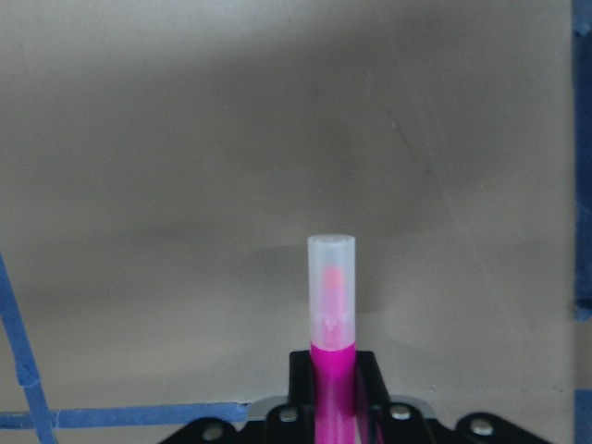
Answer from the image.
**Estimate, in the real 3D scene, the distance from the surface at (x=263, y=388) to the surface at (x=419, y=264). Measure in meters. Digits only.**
0.086

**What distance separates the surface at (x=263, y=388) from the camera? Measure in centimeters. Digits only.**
18.5

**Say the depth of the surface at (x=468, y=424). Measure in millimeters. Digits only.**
105

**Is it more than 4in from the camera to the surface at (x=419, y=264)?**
Yes.

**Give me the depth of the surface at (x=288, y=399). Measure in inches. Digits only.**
5.0

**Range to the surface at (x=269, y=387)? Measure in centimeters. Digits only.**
18.5

